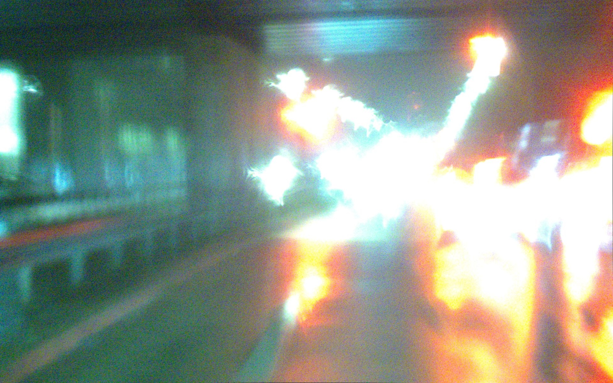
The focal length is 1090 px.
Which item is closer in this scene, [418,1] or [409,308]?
[409,308]

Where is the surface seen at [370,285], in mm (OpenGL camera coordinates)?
(941, -1375, -15530)

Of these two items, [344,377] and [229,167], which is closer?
[344,377]

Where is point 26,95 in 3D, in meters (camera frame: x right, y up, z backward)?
(-19.94, 6.55, -78.39)

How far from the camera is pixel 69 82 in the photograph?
78.2 m

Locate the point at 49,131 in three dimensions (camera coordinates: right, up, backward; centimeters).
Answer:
(-1826, 396, -7839)

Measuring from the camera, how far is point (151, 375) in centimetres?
836

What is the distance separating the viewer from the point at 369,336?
10.4 m

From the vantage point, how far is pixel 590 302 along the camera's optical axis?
45.3 ft

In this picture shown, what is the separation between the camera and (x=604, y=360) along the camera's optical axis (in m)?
9.39

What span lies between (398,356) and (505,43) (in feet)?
78.0

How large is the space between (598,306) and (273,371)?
5706 mm

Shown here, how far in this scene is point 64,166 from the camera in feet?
208

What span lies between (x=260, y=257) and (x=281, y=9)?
23.4 feet

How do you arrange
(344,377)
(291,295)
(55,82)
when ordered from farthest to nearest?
(55,82)
(291,295)
(344,377)

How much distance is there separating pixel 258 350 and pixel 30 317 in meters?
2.44

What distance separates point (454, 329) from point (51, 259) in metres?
3.99

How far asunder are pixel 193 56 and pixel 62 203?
5.91m

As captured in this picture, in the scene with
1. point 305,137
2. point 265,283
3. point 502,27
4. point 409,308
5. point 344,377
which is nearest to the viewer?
point 344,377

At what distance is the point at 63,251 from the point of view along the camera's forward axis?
10811mm

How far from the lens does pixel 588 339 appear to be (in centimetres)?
1054

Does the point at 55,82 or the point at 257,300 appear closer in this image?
the point at 257,300

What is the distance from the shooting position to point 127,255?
15.0 m
